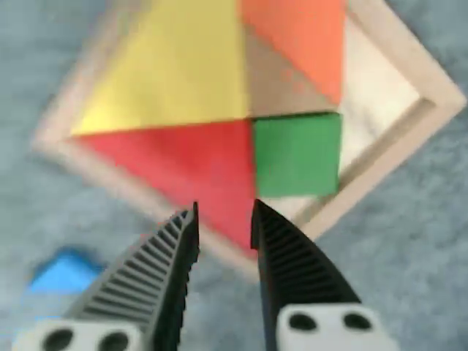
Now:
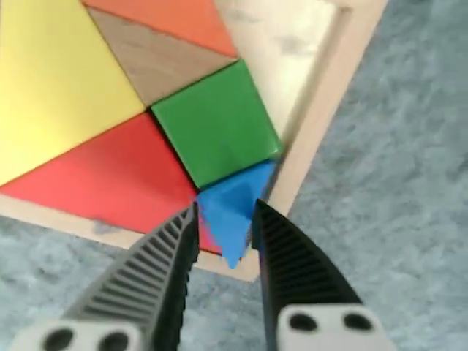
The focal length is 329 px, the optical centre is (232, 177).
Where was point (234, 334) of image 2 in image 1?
[223, 317]
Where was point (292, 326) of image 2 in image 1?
on the gripper
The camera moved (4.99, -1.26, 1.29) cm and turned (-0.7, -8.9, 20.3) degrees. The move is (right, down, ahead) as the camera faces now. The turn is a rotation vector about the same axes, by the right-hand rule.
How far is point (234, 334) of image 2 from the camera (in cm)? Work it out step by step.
Same point in image 1: (223, 317)
Lens distortion: small
With the camera's turn undone = (223, 317) rotated by (0.7, 8.9, -20.3) degrees = (323, 300)
Disparity in x = 323 − 234 = 89 px
Pixels from centre = 323 − 232 = 91 px
Depth = (focal length × move right − pixels from centre × move ahead) ÷ disparity = (329 × 4.99 − 91 × 1.29) ÷ 89 = (1641.71 − 117.39) ÷ 89 = 1524.32 ÷ 89 = 17.1 cm
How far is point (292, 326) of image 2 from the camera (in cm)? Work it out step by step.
Same point in image 1: it moves with the camera, so can't triangulate
Depth ≈ 7.3 cm
